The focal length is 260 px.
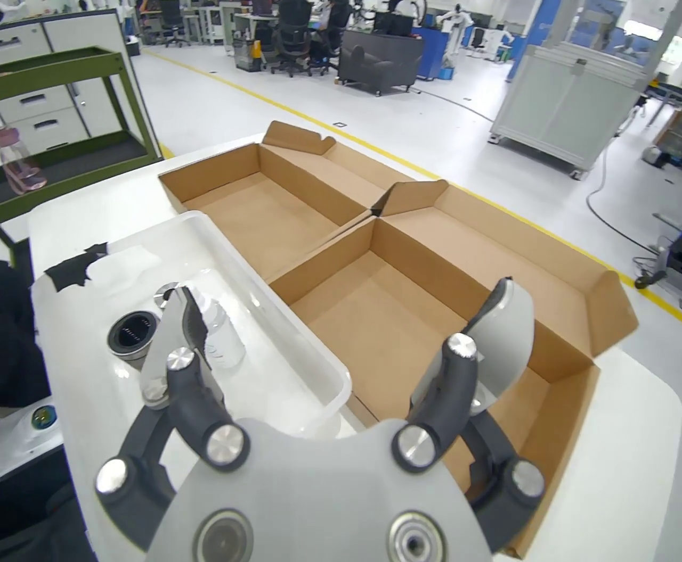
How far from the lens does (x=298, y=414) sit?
0.902ft

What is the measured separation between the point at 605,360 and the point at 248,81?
408.0cm

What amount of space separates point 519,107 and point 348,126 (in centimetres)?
141.7

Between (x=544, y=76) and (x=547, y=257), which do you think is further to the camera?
(x=544, y=76)

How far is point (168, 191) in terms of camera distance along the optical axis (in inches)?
16.94

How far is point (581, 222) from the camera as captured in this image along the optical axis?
1.529 meters

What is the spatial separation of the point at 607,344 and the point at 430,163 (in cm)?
193.4

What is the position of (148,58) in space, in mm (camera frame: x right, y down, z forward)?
(-3070, -3534, 3981)

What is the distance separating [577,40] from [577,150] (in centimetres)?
81.6

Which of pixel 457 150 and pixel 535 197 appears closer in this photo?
pixel 535 197

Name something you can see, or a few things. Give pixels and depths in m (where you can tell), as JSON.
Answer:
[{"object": "small pale cylinder", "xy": [224, 332], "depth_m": 0.254}, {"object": "green shelf cart", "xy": [80, 69], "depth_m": 0.643}, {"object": "black ring", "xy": [130, 330]}, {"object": "clear plastic tray", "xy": [298, 325]}]

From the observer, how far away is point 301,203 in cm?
51.2

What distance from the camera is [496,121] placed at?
2.079 meters

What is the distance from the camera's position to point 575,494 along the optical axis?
0.749ft

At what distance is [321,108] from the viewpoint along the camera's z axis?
102.99 inches

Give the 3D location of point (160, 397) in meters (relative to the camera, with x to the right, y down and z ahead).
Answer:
(-0.055, 0.041, 0.078)

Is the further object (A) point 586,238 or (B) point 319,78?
(B) point 319,78

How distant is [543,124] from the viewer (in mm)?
1862
